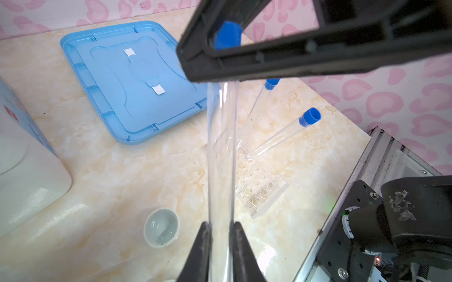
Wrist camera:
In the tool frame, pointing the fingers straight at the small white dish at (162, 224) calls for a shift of 8.0 centimetres to the left and 11.4 centimetres down.
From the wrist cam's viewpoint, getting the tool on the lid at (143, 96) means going up.
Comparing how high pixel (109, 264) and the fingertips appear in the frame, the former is lower.
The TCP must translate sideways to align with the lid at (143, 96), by 16.0 centimetres to the left.
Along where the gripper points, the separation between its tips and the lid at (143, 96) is 28.3 centimetres.
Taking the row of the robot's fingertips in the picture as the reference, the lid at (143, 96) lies above it.
